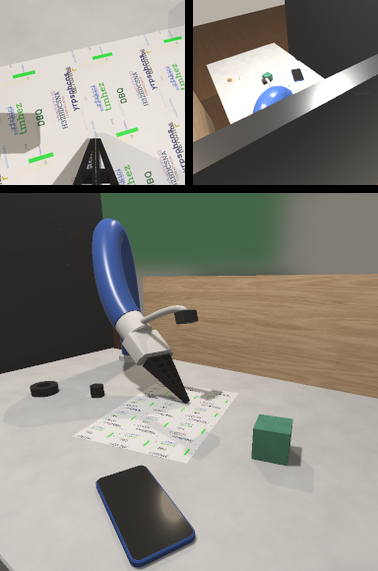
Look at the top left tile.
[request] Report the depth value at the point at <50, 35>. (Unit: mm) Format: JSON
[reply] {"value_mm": 183}
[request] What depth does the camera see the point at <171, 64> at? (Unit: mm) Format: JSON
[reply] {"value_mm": 181}
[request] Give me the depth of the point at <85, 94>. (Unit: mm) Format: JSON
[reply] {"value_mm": 169}
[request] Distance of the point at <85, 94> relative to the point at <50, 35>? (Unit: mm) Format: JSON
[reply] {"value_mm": 64}
